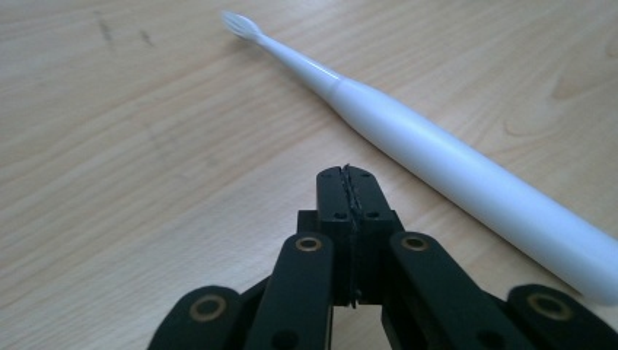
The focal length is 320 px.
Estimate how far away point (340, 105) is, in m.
0.161
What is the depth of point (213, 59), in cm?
18.8
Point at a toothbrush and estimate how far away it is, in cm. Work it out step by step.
Pixel: (437, 149)
Edges: (411, 172), (440, 127)
Size in pixels = √((440 - 411)² + (172 - 127)²) = 54 px
Physical size ≈ 2.5 cm
Distance from the camera = focal length × physical size / size in pixels = 320 × 2.5 / 54 = 14.8 cm
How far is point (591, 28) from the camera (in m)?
0.205
